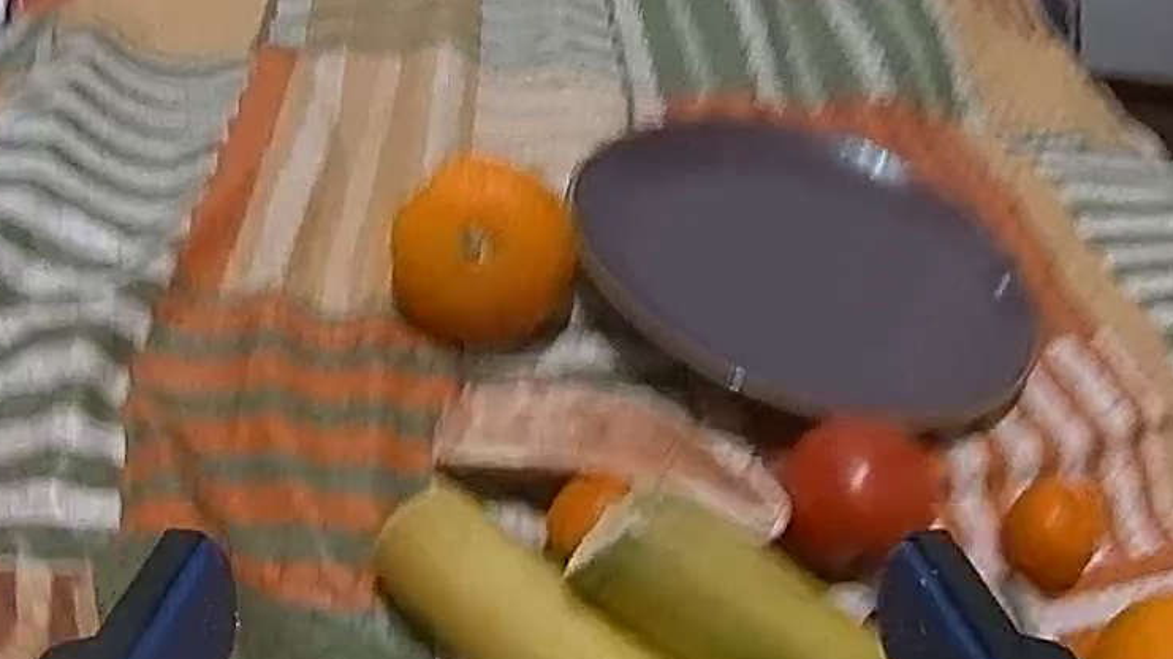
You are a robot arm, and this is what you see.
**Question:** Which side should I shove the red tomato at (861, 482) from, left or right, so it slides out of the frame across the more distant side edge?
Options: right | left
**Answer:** right

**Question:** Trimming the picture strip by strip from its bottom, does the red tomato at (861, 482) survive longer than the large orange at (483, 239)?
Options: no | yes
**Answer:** no

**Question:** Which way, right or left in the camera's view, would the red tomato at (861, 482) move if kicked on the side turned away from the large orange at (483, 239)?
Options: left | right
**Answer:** left

